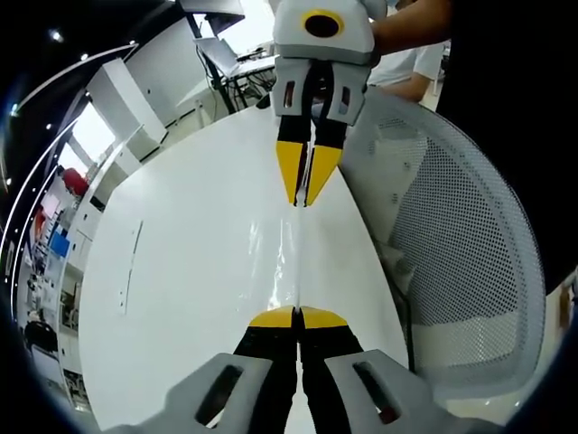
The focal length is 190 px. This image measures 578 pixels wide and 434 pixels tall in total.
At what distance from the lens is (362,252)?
0.856 ft

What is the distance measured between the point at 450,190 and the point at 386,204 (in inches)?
4.48

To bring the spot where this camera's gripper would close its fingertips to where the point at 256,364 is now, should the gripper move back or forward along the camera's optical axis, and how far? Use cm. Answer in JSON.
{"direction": "back", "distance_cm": 7.0}

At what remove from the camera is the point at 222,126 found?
2.123ft

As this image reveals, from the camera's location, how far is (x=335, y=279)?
25.1cm

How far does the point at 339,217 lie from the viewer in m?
0.302

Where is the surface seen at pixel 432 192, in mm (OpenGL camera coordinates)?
(176, 33, -197)

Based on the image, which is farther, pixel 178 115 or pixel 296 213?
pixel 178 115

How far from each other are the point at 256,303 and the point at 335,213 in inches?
7.36

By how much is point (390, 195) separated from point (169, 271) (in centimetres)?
44.6

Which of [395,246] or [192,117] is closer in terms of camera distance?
[395,246]

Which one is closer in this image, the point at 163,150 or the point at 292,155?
the point at 292,155

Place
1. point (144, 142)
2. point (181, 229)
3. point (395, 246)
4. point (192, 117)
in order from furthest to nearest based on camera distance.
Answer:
point (192, 117) → point (144, 142) → point (181, 229) → point (395, 246)

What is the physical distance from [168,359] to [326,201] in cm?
42.9

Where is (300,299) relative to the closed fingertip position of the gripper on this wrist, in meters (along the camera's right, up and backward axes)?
(0.011, -0.062, -0.124)

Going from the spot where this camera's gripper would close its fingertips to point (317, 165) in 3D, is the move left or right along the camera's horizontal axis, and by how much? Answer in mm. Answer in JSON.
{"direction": "right", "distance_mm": 23}

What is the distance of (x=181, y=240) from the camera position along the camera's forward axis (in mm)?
372

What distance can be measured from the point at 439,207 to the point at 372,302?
0.150 metres

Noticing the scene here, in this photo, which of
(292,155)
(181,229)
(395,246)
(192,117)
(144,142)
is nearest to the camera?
(292,155)

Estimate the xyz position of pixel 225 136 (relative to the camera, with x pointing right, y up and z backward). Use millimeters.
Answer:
(-232, 272, -577)

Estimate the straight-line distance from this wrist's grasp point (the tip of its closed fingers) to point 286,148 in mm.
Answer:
118

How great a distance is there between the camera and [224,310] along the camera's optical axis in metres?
0.265

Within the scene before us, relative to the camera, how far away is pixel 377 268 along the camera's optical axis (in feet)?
0.794

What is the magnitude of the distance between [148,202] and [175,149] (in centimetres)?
29.7

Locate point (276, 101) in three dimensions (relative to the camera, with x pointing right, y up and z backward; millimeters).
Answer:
(-15, 102, -147)

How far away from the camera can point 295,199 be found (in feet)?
0.589

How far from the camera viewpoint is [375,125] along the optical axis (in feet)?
0.858
